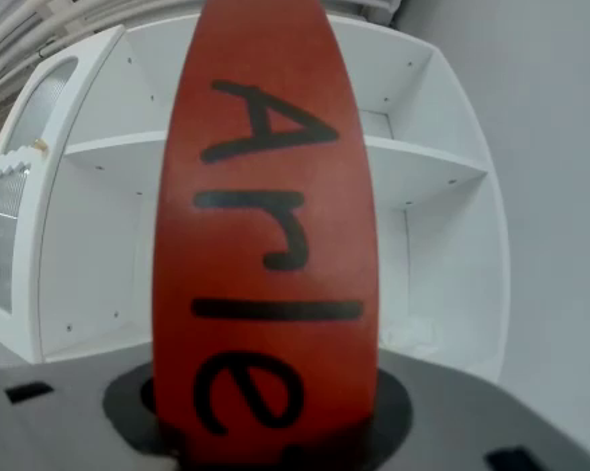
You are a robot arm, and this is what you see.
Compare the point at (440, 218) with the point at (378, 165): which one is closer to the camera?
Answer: the point at (378, 165)
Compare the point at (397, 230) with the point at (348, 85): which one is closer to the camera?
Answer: the point at (348, 85)
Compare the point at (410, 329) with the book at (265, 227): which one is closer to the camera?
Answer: the book at (265, 227)
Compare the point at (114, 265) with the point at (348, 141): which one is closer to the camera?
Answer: the point at (348, 141)
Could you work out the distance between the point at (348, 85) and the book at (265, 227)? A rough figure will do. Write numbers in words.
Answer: six centimetres
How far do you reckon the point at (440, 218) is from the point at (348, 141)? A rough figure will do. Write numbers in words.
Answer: forty-three centimetres
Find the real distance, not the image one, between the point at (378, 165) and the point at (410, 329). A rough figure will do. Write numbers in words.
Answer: twenty-nine centimetres
